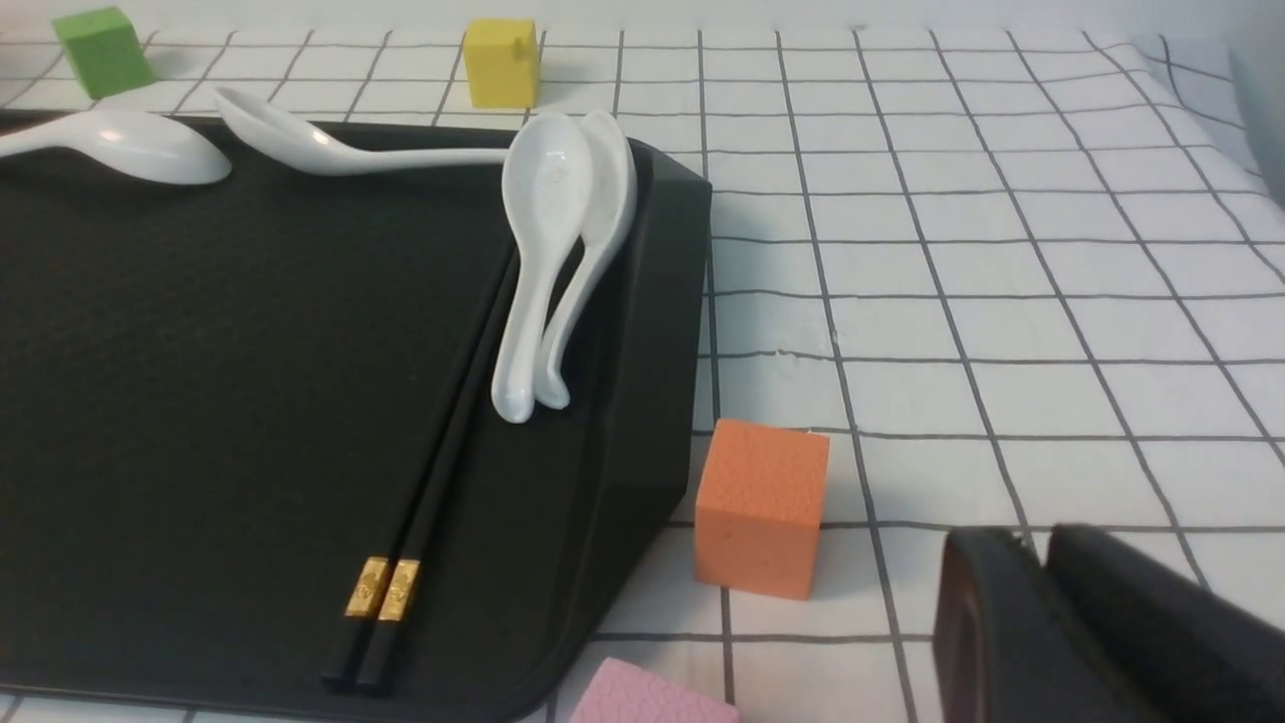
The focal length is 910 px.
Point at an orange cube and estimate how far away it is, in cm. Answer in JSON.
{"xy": [760, 495], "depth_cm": 24.3}
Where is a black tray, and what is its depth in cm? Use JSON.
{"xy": [238, 317], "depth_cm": 35.0}
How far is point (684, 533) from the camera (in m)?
0.275
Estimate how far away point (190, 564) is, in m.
0.268
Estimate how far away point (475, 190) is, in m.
0.413
